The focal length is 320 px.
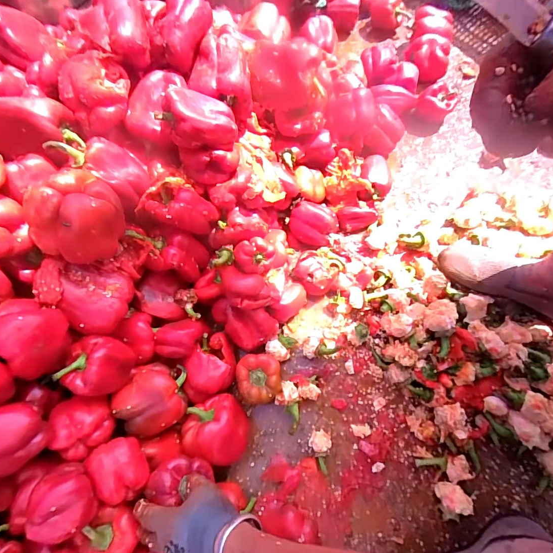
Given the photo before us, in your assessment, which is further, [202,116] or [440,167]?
[440,167]

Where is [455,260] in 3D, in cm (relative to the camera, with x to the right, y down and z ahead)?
(32.5, -2.9, 57.8)

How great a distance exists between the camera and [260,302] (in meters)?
0.55

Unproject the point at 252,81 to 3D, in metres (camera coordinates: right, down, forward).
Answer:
(-0.042, -0.352, 0.578)

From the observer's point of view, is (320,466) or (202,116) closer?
(202,116)

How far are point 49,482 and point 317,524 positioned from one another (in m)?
0.37

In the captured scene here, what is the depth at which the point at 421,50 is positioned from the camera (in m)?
0.77

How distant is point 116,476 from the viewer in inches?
16.75

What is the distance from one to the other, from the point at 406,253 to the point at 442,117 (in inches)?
15.11

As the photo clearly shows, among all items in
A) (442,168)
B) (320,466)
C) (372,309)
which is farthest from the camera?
(442,168)

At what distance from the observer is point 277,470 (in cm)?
52.7

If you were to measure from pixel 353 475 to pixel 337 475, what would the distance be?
0.085 ft

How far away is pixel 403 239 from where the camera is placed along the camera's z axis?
2.061ft

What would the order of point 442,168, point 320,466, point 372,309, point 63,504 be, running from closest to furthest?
point 63,504, point 320,466, point 372,309, point 442,168

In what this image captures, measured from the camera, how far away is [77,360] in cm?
43.8

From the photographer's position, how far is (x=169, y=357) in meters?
0.53

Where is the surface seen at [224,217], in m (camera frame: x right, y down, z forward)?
(-0.090, -0.104, 0.576)

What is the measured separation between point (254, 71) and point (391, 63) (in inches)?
17.28

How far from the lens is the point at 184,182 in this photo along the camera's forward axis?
1.684 ft

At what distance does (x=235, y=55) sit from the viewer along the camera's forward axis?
0.52 meters

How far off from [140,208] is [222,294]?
0.20 m

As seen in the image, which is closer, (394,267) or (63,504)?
(63,504)

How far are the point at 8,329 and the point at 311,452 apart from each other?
451 millimetres
